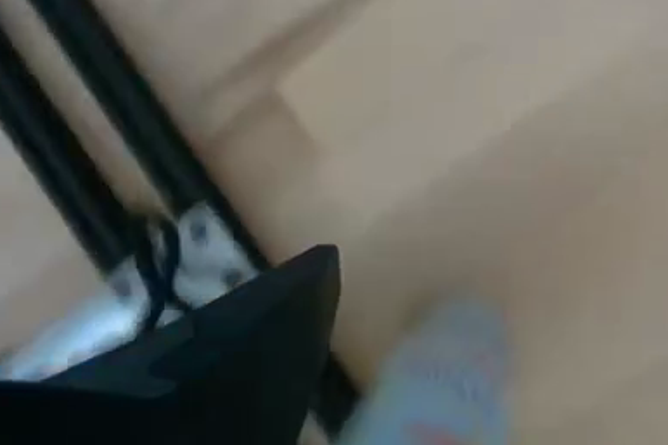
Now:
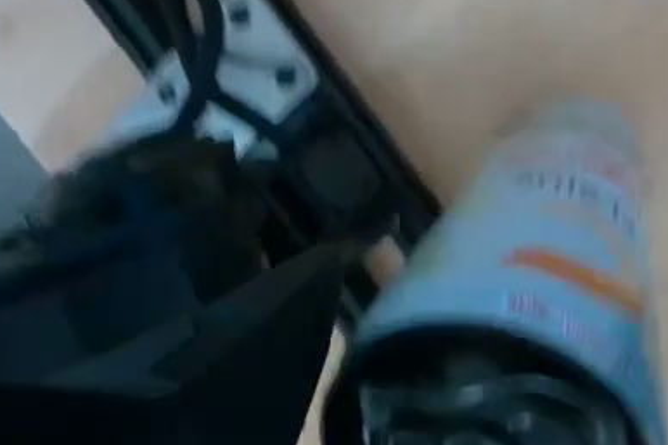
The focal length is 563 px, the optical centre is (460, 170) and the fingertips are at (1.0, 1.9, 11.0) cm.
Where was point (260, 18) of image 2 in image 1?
[215, 234]
